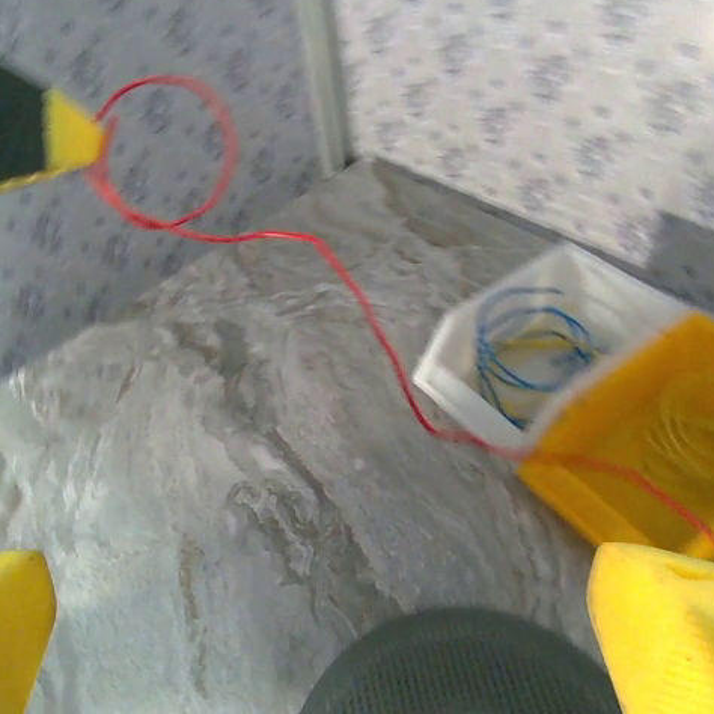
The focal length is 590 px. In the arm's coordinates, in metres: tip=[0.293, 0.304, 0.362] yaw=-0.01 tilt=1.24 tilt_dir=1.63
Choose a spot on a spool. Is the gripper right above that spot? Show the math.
Spool: at (457, 662)
Spot straight below the gripper: below the picture
Error right in the picture ≈ 0.028 m
Error up in the picture ≈ 0.070 m
Picture right, in the arm's axes = (cos(yaw), sin(yaw)) = (cos(-0.01), sin(-0.01)) = (1.000, -0.010)
Picture up, in the arm's axes = (-sin(yaw), cos(yaw)) = (0.010, 1.000)
Move = error right * picture right + error up * picture up = 0.028 * (1.000, -0.010) + 0.070 * (0.010, 1.000) = (0.029, 0.070) m
Goal = tip + move = (0.293, 0.304) + (0.029, 0.070) = (0.322, 0.374) m
Length of the move = sqrt(0.029^2 + 0.070^2) = 0.076 m
Lined up (within 0.02 m)? 0.076 >= 0.02, so no
